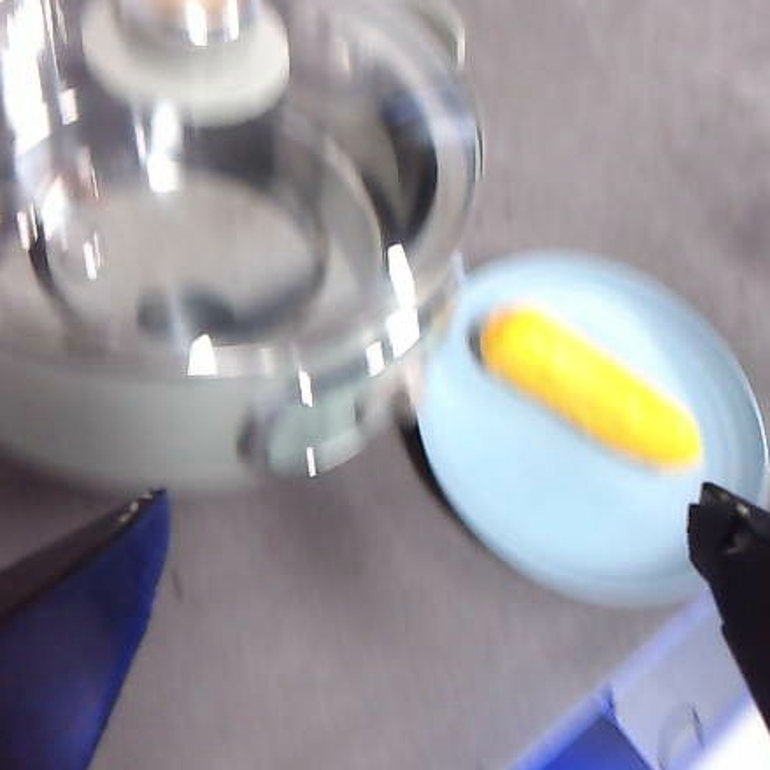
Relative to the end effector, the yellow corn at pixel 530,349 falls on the right.
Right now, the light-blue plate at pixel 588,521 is 30 cm from the gripper tips.
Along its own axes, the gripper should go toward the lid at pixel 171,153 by 13 cm to the left and 2 cm up.
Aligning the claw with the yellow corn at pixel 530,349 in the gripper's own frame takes 5 cm to the right and 8 cm down.
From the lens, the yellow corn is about 42 cm away.
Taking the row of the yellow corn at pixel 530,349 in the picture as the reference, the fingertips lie below it.
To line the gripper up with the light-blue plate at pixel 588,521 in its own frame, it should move 8 cm to the right and 15 cm down.
